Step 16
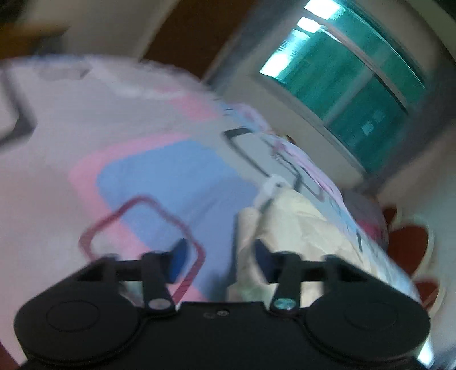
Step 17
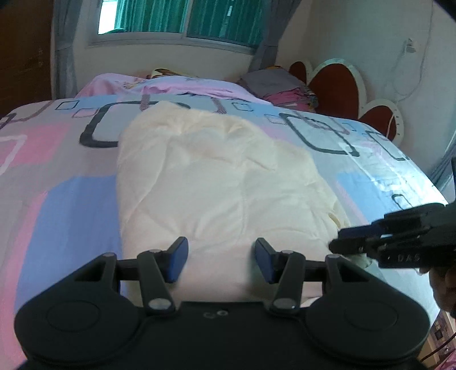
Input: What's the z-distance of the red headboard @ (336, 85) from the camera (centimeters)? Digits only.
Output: 140
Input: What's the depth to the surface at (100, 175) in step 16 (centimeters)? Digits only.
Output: 18
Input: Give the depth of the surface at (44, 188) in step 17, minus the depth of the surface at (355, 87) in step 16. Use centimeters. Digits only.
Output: -134
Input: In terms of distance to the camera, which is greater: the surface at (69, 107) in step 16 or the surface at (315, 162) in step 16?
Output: surface at (315, 162) in step 16
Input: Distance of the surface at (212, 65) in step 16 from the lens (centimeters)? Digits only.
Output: 175
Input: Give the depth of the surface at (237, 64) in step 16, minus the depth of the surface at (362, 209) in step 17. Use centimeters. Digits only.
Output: 132
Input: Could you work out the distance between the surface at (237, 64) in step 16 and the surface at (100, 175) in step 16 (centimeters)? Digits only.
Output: 188
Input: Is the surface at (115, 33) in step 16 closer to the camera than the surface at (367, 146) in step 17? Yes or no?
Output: No
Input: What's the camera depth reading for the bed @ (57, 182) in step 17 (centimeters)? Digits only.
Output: 25
